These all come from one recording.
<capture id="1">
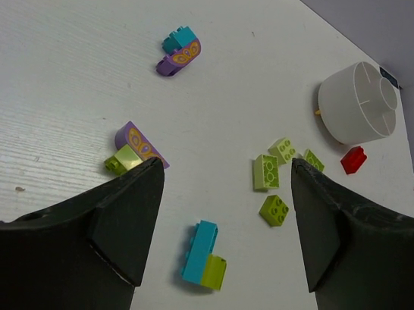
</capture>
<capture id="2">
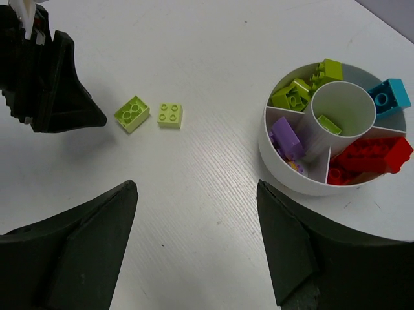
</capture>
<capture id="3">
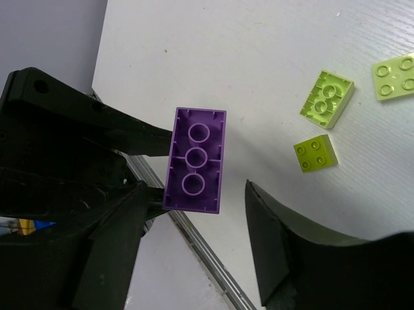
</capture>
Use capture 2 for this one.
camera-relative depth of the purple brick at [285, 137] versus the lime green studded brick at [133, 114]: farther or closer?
closer
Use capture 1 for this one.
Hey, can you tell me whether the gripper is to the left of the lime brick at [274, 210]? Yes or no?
yes
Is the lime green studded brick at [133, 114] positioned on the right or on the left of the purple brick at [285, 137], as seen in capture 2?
left
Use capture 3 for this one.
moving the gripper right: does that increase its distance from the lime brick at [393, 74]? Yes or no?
no
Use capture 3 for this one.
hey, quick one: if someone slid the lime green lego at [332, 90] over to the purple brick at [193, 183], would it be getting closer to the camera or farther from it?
closer
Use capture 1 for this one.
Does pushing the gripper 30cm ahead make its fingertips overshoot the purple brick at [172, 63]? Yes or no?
yes
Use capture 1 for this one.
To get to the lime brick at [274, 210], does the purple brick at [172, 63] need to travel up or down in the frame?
down
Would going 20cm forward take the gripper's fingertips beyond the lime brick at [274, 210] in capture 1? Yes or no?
yes
